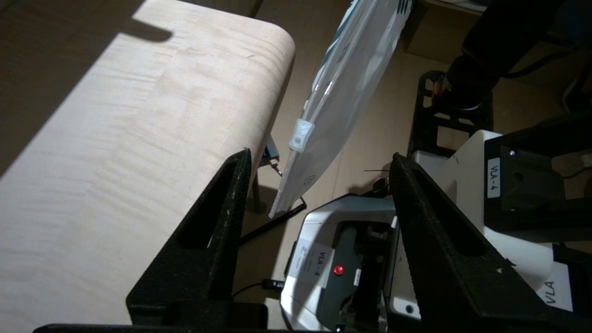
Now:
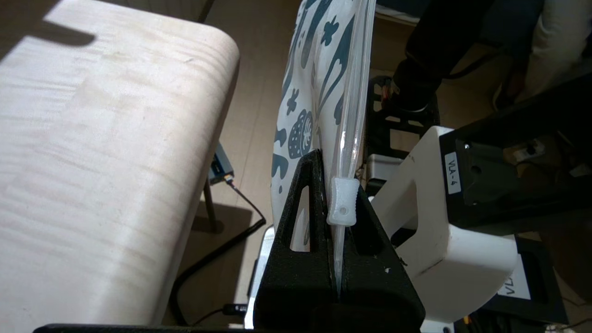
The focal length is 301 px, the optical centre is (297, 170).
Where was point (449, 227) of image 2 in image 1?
[484, 229]
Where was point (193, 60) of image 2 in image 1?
[254, 56]
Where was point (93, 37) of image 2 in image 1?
[171, 33]
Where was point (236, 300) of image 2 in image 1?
[273, 277]
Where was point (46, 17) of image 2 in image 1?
[134, 16]
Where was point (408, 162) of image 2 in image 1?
[452, 163]
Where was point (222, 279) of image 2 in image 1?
[262, 256]
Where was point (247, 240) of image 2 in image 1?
[288, 222]
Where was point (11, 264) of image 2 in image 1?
[110, 223]
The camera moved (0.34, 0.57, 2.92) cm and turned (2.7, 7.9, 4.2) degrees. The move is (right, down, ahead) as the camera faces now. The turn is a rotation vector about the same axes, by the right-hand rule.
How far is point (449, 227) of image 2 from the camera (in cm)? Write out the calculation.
Same point in image 1: (484, 229)
Lens distortion: small
Without the rotation = (484, 229) rotated by (-2.7, -7.9, -4.2) degrees = (436, 227)
Disparity in x = 436 - 449 = -13 px
Pixels from centre = 436 - 297 = 139 px
Depth = (focal length × move right - pixels from centre × move ahead) / disparity = (301 × 0.34 - 139 × 2.92) / (-13) = (102.34 - 405.88) / (-13) = -303.54 / (-13) = 23.3 cm
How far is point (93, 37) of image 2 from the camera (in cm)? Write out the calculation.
Same point in image 1: (171, 33)
Lens distortion: small
Without the rotation = (171, 33) rotated by (-2.7, -7.9, -4.2) degrees = (112, 52)
Disparity in x = 112 - 93 = 19 px
Pixels from centre = 112 - 297 = -185 px
Depth = (focal length × move right - pixels from centre × move ahead) / disparity = (301 × 0.34 - (-185) × 2.92) / 19 = (102.34 - (-540.2)) / 19 = 642.54 / 19 = 33.8 cm
